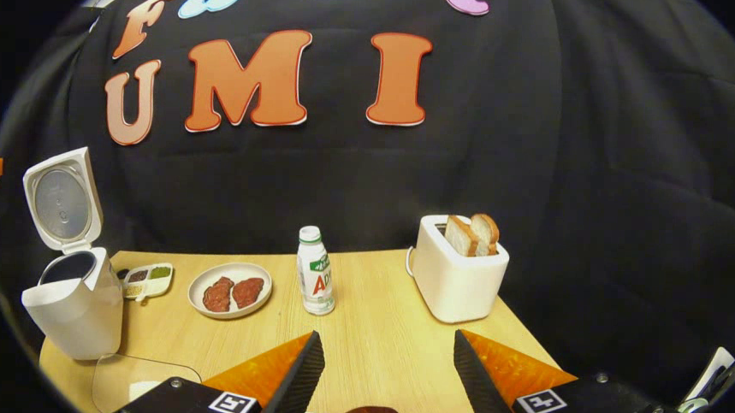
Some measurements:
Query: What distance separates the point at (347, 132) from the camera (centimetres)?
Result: 67.5 centimeters
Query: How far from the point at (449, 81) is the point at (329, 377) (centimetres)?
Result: 79.4 centimeters
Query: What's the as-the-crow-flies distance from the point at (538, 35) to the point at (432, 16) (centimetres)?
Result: 37.8 centimeters
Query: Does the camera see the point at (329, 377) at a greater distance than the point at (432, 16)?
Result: no
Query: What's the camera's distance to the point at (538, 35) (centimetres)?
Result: 58.7 centimeters
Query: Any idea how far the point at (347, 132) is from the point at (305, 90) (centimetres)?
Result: 16.9 centimeters
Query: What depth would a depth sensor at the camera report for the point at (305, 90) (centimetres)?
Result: 62.2 centimeters
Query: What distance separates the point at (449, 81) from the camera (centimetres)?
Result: 64.2 centimeters
